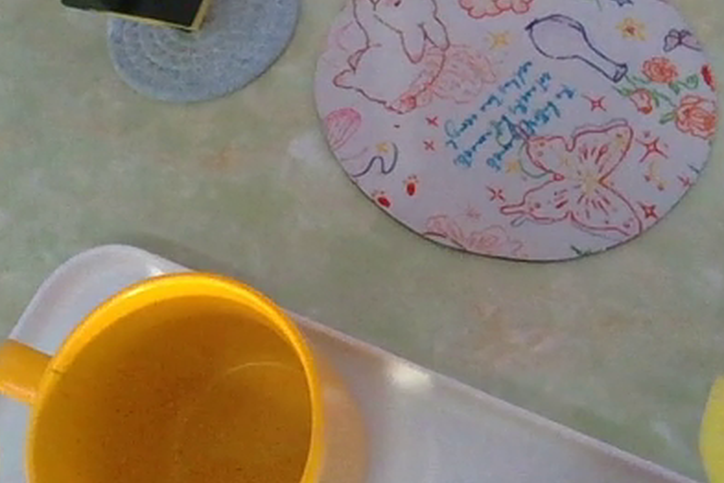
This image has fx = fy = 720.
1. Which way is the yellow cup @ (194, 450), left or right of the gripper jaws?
left
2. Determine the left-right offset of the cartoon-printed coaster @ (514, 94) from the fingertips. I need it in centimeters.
8.1 cm right, more or less.
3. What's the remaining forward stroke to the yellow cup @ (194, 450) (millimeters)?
About 125 mm.
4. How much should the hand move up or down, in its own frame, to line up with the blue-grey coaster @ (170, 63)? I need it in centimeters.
Move the gripper 4.8 cm down.
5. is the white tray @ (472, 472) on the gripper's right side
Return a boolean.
True
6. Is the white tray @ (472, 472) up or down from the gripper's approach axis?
It's down.
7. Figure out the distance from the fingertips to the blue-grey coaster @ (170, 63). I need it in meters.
approx 0.299 m
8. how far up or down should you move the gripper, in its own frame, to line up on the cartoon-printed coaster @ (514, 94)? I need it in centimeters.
Move 4.8 cm down.
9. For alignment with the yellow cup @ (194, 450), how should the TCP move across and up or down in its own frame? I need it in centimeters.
Go 5.4 cm left and 14.6 cm down.
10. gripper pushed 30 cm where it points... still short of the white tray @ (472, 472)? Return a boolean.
False
